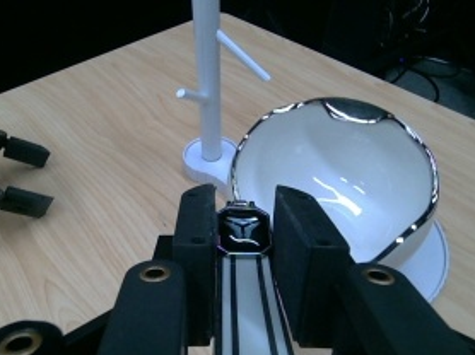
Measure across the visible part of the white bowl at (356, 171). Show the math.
Real size ≈ 12.9 cm
Opposite edges: (254, 126), (432, 217)
Size in the image = √((432 - 254)² + (217 - 126)²) = 200 px
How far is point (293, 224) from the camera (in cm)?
8.6
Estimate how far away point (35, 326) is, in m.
0.062
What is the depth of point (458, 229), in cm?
31.8
